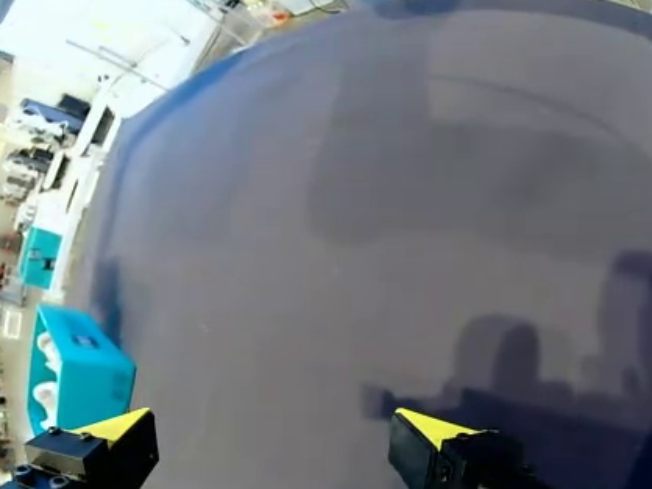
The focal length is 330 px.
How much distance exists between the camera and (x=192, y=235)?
47.1cm

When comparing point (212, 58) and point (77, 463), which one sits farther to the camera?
point (212, 58)

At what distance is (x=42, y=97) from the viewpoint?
10.577 feet

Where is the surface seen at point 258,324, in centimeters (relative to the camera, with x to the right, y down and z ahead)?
(-7.5, 8.8, 35.2)

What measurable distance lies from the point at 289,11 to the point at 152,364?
8.333 ft

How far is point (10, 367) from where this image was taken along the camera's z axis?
4369mm

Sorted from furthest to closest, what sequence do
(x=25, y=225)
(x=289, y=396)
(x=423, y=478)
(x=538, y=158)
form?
(x=25, y=225) > (x=289, y=396) > (x=538, y=158) > (x=423, y=478)

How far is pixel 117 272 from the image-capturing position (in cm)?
59.8

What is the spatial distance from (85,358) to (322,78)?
56.2cm

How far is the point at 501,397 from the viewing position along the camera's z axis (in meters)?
0.21

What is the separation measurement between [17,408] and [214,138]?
7.40 m

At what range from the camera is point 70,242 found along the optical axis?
1230 millimetres

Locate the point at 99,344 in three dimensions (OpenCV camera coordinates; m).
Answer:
(-0.422, 0.178, 0.489)

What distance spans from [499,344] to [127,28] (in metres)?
4.40

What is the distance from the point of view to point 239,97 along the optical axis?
52.4 cm

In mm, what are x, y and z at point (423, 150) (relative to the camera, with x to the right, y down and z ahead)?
(98, -94, 310)

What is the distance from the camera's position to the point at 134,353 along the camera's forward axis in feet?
1.56

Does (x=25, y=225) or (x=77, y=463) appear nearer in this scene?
(x=77, y=463)

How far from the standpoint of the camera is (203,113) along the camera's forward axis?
583 mm

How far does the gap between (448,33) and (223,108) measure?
0.40 m

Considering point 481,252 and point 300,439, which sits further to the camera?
point 300,439

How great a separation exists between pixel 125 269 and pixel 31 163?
5.94 m

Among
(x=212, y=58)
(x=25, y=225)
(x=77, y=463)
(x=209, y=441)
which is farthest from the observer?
(x=25, y=225)
